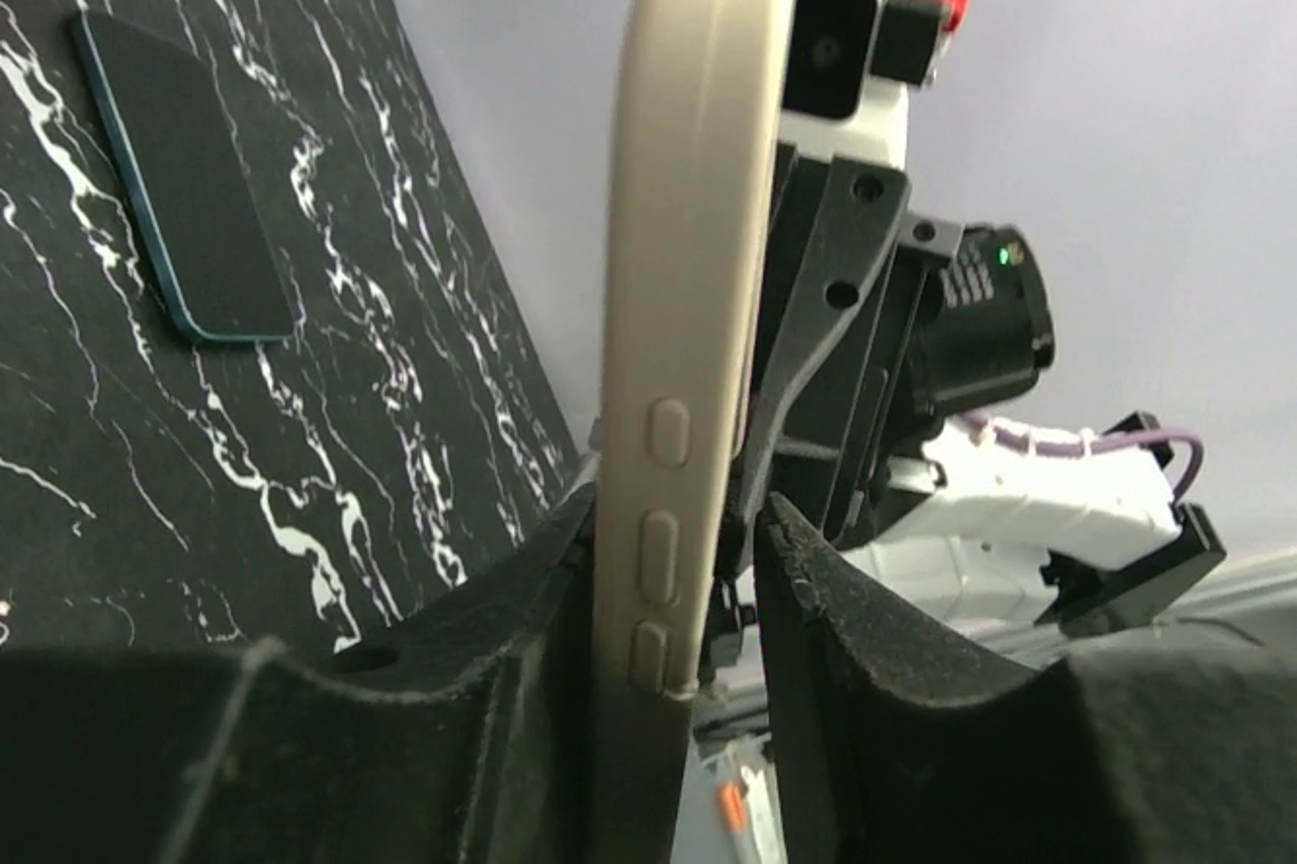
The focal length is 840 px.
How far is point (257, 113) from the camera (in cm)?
44.5
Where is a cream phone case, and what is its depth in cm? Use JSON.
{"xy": [684, 321], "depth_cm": 8.0}
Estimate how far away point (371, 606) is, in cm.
41.2
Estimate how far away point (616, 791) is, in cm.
10.7
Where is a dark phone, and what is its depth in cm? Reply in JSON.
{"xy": [179, 173], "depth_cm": 36.2}
